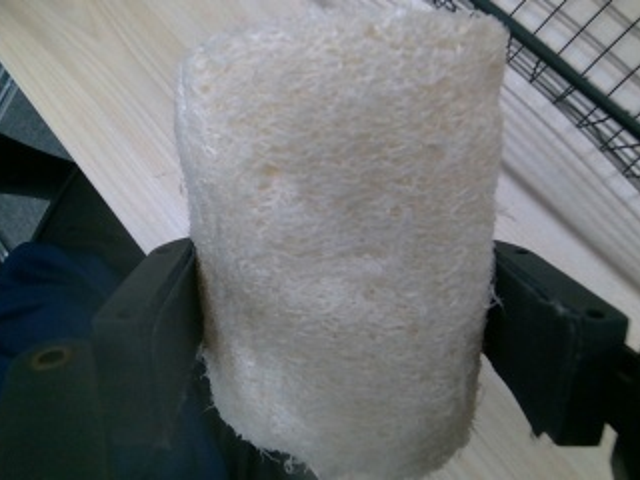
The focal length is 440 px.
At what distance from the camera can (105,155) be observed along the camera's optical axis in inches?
10.68

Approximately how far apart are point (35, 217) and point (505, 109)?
4.337 feet

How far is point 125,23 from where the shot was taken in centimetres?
26.0

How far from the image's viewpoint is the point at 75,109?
277 millimetres

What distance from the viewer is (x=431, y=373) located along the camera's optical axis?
72 mm

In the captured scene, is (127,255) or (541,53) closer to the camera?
(541,53)

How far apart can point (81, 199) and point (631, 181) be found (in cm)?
45.7

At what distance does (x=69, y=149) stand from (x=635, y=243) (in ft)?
1.044

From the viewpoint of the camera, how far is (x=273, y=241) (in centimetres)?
6.1

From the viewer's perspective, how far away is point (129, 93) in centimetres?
26.2

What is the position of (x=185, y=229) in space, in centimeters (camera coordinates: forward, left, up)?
(25.6, 8.1, 0.7)

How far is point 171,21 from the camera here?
0.249 m

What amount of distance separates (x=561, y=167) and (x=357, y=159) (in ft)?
0.552

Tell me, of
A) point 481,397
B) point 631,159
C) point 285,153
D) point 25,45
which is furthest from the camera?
point 25,45

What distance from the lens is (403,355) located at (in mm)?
69

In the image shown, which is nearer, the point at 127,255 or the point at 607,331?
the point at 607,331

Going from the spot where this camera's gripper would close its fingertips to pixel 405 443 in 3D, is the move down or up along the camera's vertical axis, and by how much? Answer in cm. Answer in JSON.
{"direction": "down", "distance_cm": 2.9}

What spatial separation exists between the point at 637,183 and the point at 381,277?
17.2 centimetres

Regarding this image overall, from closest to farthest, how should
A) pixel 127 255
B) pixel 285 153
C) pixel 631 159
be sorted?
pixel 285 153 < pixel 631 159 < pixel 127 255

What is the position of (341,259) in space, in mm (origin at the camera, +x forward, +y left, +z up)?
(61, -3, -3)

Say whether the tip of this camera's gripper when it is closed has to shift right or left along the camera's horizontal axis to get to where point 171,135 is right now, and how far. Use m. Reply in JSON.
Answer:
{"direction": "left", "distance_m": 0.092}

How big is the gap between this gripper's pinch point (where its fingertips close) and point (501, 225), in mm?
119

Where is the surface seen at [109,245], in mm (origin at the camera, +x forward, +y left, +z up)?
(356, 178, -4)

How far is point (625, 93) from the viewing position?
0.594ft

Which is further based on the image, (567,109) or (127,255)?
(127,255)

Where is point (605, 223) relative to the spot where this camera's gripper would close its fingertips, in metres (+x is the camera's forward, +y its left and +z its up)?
(0.075, -0.116, 0.014)
